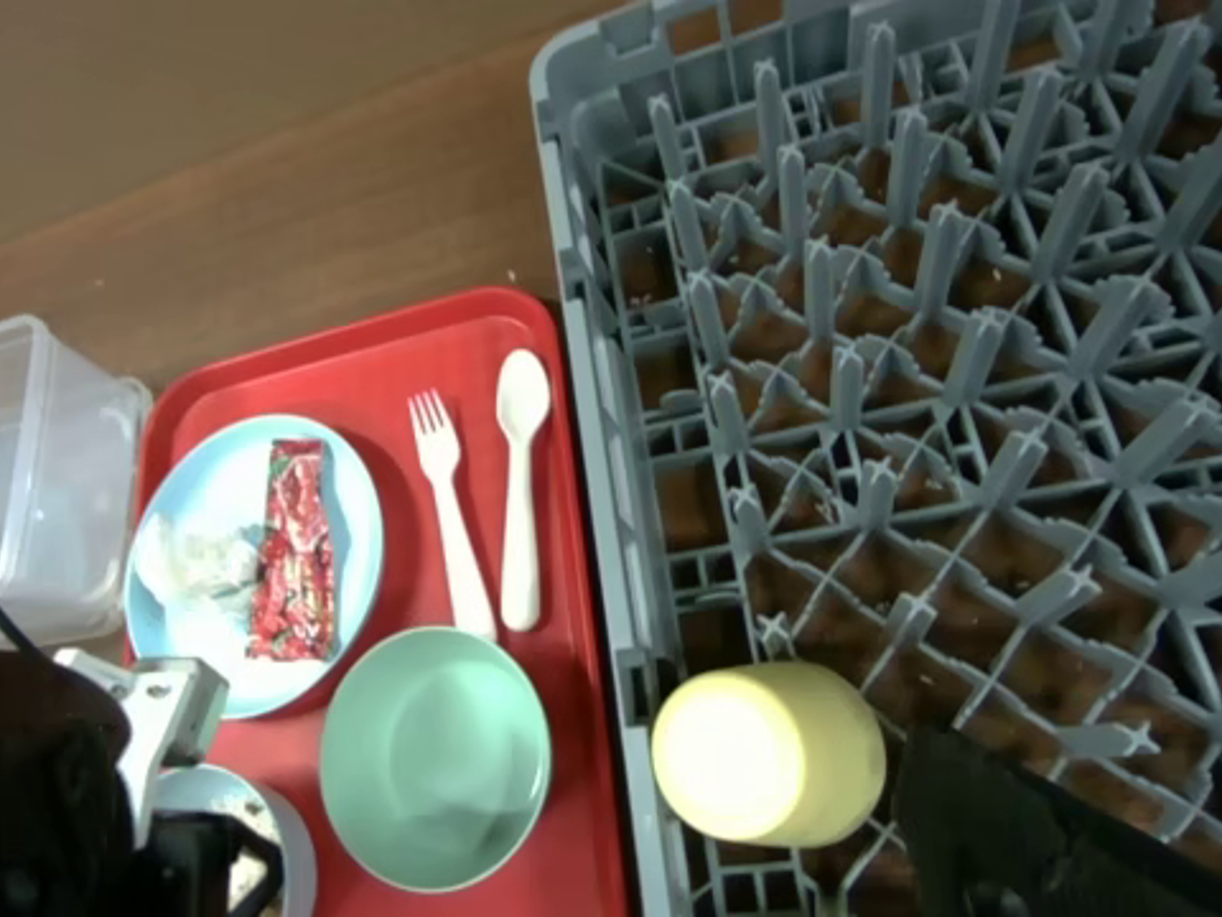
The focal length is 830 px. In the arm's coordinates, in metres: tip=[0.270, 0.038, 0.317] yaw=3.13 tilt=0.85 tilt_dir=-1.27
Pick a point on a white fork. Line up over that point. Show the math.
White fork: at (428, 416)
Where the gripper would land: (711, 770)
Offset right in the picture ≈ -0.162 m
Offset up in the picture ≈ 0.200 m
Picture right, in the arm's axes = (cos(yaw), sin(yaw)) = (cos(3.13), sin(3.13)) = (-1.000, 0.012)
Picture up, in the arm's axes = (-sin(yaw), cos(yaw)) = (-0.012, -1.000)
Move = offset right × picture right + offset up × picture up = -0.162 × (-1.000, 0.012) + 0.200 × (-0.012, -1.000) = (0.160, -0.202) m
New position = tip + move = (0.270, 0.038) + (0.160, -0.202) = (0.430, -0.164) m
Length of the move = √(0.160² + (-0.202)²) = 0.258 m
Lined up already (within 0.02 m)? 0.258 ≥ 0.02, so no
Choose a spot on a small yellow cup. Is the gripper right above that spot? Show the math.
Small yellow cup: at (770, 742)
Where the gripper would land: (711, 770)
Offset right in the picture ≈ 0.021 m
Offset up in the picture ≈ 0.008 m
Picture right, in the arm's axes = (cos(yaw), sin(yaw)) = (cos(3.13), sin(3.13)) = (-1.000, 0.012)
Picture up, in the arm's axes = (-sin(yaw), cos(yaw)) = (-0.012, -1.000)
Move = offset right × picture right + offset up × picture up = 0.021 × (-1.000, 0.012) + 0.008 × (-0.012, -1.000) = (-0.021, -0.008) m
New position = tip + move = (0.270, 0.038) + (-0.021, -0.008) = (0.249, 0.030) m
Length of the move = √((-0.021)² + (-0.008)²) = 0.022 m
Lined up (within 0.02 m)? 0.022 ≥ 0.02, so no
